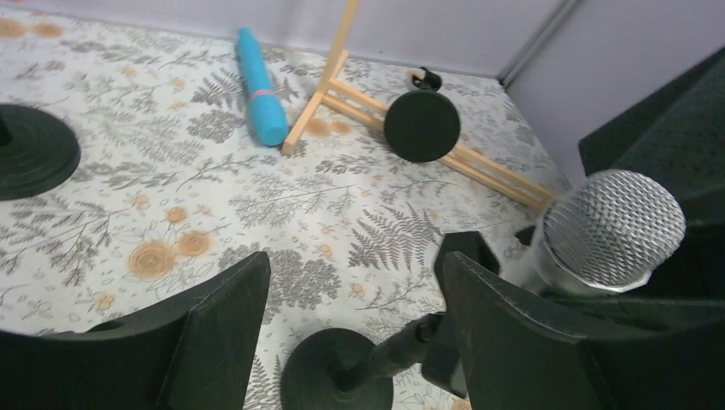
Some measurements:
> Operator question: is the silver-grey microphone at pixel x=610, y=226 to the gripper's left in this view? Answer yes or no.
No.
